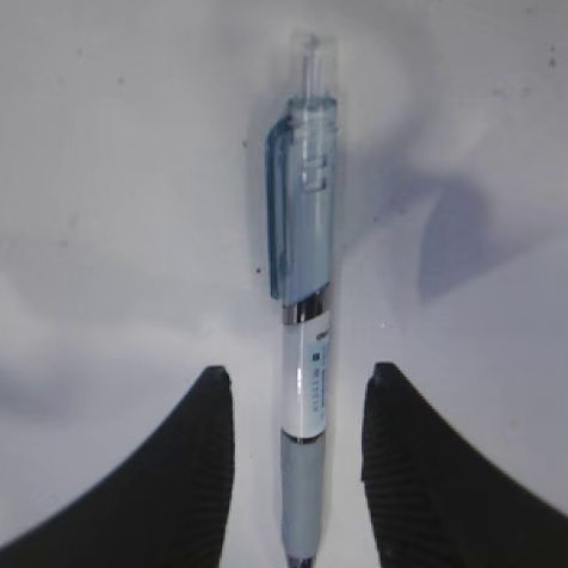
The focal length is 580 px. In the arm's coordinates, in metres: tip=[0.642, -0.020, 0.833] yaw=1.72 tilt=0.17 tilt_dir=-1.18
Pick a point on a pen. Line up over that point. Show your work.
Pen: at (308, 306)
Where the gripper would land: (307, 324)
Gap right in the picture ≈ 0.000 m
Gap up in the picture ≈ 0.005 m
Picture right, in the arm's axes = (cos(yaw), sin(yaw)) = (cos(1.72), sin(1.72)) = (-0.149, 0.989)
Picture up, in the arm's axes = (-sin(yaw), cos(yaw)) = (-0.989, -0.149)
Move = gap right × picture right + gap up × picture up = 0.000 × (-0.149, 0.989) + 0.005 × (-0.989, -0.149) = (-0.005, -0.001) m
Goal = tip + move = (0.642, -0.020) + (-0.005, -0.001) = (0.637, -0.021) m
Length of the move = √((-0.005)² + (-0.001)²) = 0.005 m
Already lined up (within 0.02 m)? 0.005 < 0.02, so yes
